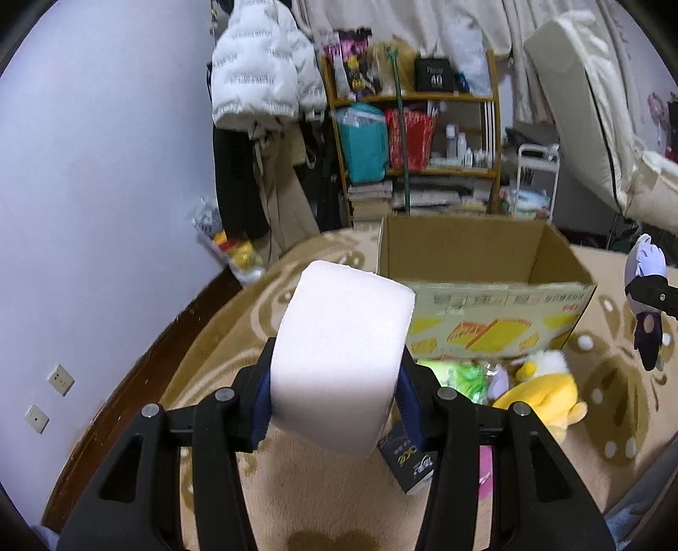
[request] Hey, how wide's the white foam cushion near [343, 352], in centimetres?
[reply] approx. 4.6 cm
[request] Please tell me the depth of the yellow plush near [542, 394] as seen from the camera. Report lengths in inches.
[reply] approx. 5.9 in
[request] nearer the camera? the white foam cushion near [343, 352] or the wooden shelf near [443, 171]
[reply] the white foam cushion
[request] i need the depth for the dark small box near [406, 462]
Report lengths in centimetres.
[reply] approx. 16.6 cm
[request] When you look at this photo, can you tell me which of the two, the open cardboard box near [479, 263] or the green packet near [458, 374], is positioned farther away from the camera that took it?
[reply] the open cardboard box
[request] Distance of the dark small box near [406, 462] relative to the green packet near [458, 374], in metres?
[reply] approx. 0.099 m
